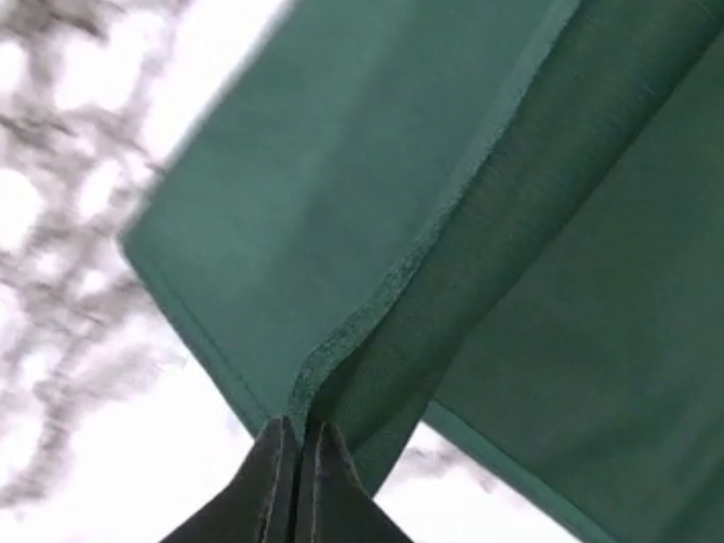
Where along the depth axis is the spot at pixel x=419, y=47, counting from the camera?
1) 51.5 inches 2) 16.9 inches 3) 29.5 inches 4) 9.7 inches
Answer: 4) 9.7 inches
Distance from the spot at pixel x=129, y=297 to the spot at pixel x=641, y=509?
1) 7.1 inches 2) 12.7 inches
Answer: 1) 7.1 inches
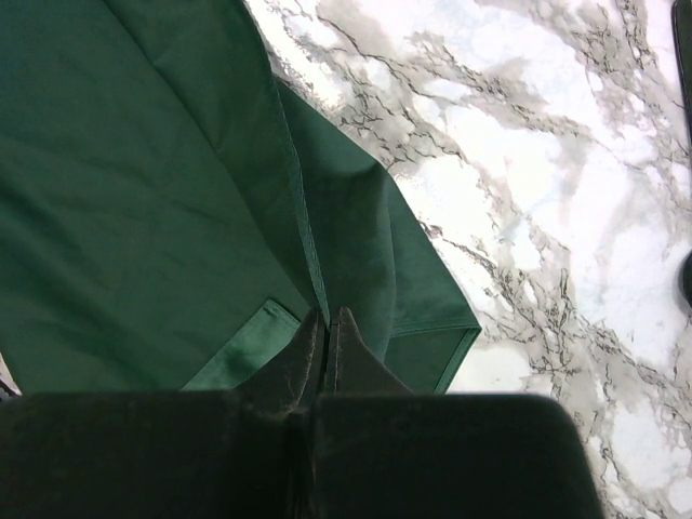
Where along the depth axis is the spot at pixel x=56, y=57, counting from the camera?
1) 18.4 inches 2) 5.8 inches 3) 32.9 inches 4) 10.3 inches
Answer: 4) 10.3 inches
Distance from the spot at pixel x=56, y=57 to the spot at pixel x=130, y=198?
1) 6.2 inches 2) 3.7 inches
Answer: 2) 3.7 inches
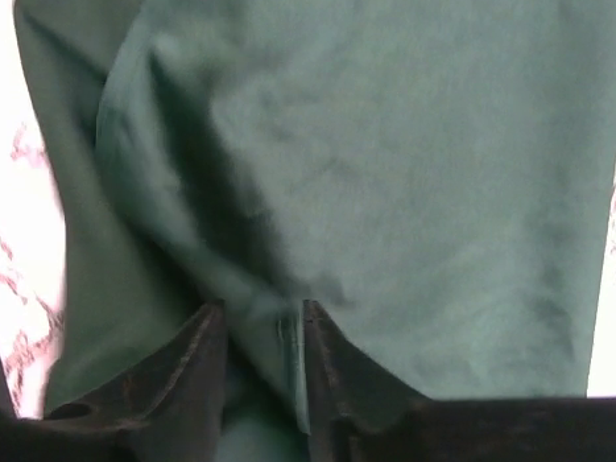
Where along the depth axis is the spot at pixel x=439, y=122, counting from the camera?
1) 4.4 inches 2) 14.6 inches 3) 8.0 inches 4) 26.5 inches
Answer: 3) 8.0 inches
Distance from the spot at pixel x=587, y=173 to the spot at pixel x=439, y=122?
1) 1.3 inches 2) 2.8 inches
Answer: 2) 2.8 inches
